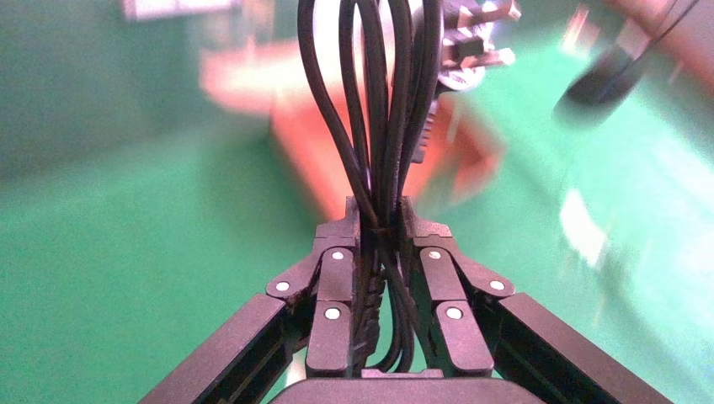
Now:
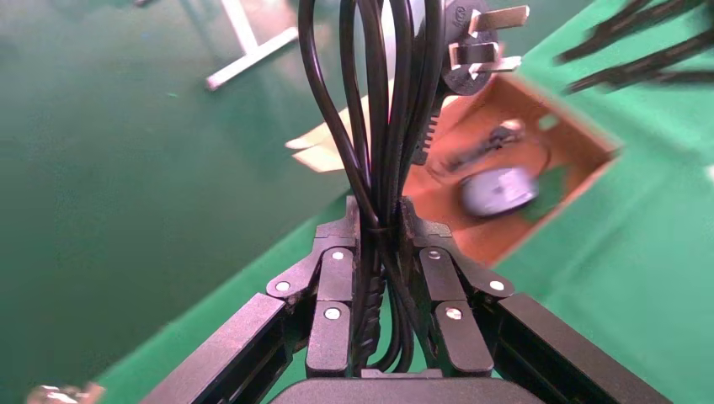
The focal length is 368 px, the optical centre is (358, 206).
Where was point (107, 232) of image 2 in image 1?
out of view
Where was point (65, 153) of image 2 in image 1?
out of view
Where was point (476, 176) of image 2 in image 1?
hidden
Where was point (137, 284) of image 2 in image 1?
out of view
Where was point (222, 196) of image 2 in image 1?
[105, 133]
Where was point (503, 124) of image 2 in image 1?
hidden
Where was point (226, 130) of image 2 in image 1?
[129, 67]
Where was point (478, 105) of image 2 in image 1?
hidden
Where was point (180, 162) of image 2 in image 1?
[60, 85]
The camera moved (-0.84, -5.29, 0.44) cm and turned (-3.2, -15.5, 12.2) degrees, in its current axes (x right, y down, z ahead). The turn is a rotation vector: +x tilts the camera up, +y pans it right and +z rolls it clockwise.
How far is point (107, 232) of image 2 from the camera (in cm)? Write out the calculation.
Match in image 1: out of view, so can't triangulate
Depth by eye ≈ 55.9 cm
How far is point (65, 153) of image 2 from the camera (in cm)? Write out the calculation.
Match in image 1: out of view, so can't triangulate
Depth by eye ≈ 63.5 cm
